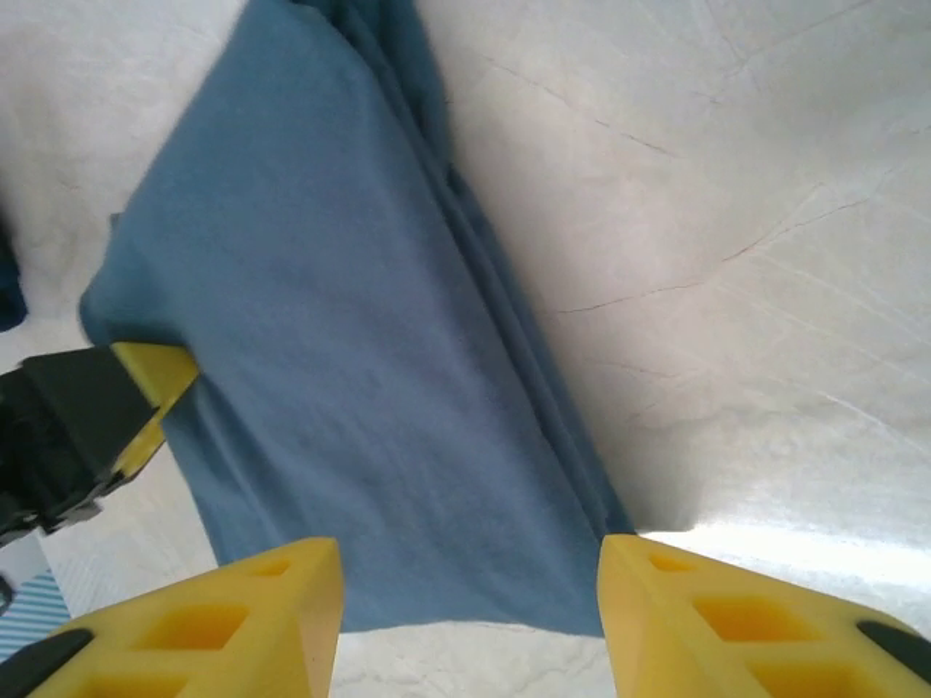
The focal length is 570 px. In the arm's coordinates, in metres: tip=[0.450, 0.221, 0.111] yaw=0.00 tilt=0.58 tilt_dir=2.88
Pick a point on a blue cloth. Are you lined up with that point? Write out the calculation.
Blue cloth: at (380, 406)
Spot straight below the gripper: (639, 382)
Offset right in the image ≈ -0.084 m
Offset up in the image ≈ -0.019 m
Image right, in the arm's axes = (cos(yaw), sin(yaw)) = (cos(0.00), sin(0.00)) = (1.000, 0.000)
Image up, in the arm's axes = (-sin(yaw), cos(yaw)) = (0.000, 1.000)
Move = offset right · image right + offset up · image up = -0.084 · (1.000, 0.000) + (-0.019) · (0.000, 1.000) = (-0.084, -0.019) m
Target = tip + move = (0.450, 0.221) + (-0.084, -0.019) = (0.366, 0.202) m
Distance to move = √((-0.084)² + (-0.019)²) = 0.086 m
Lined up (within 0.02 m)? 0.086 ≥ 0.02, so no
